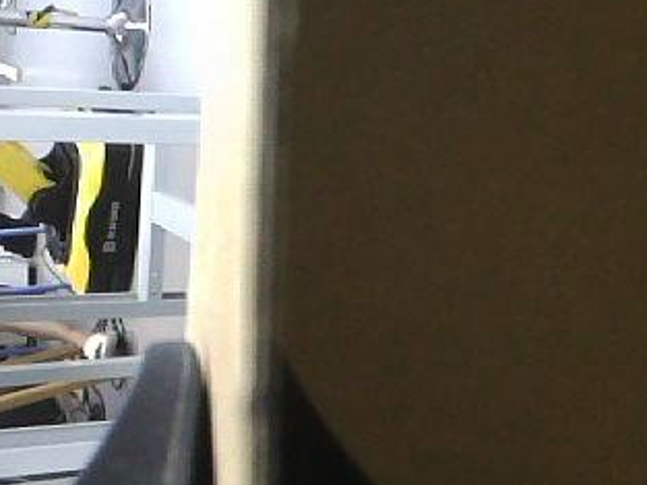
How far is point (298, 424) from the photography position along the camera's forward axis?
0.318 ft

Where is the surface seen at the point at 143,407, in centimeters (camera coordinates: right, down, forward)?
(-1.7, 1.6, 10.0)

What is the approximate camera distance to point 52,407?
3439mm

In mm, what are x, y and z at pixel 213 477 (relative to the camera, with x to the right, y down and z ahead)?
(-11, 24, 105)

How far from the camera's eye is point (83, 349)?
3.768 meters

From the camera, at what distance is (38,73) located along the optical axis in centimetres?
463.2

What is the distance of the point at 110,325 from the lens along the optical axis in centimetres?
377.9

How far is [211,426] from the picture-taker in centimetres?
10.5

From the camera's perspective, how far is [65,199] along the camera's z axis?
3618mm

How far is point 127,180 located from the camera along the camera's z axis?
11.378ft

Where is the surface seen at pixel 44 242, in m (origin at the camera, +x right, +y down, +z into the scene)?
(-1.029, 0.004, 3.710)

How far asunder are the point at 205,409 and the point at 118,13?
3644mm

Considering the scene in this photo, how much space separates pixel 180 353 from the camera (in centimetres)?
11.4
